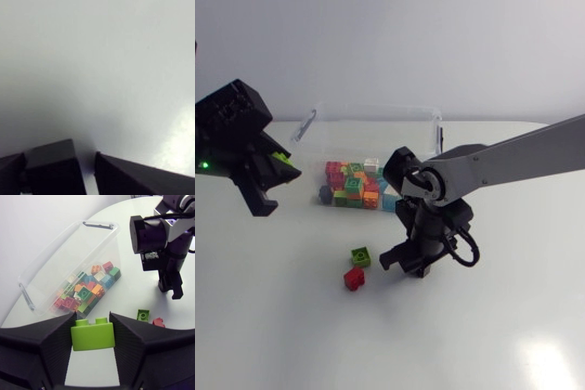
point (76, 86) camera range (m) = 0.11
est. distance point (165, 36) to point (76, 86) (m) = 0.05
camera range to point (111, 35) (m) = 0.11
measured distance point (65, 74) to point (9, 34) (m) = 0.03
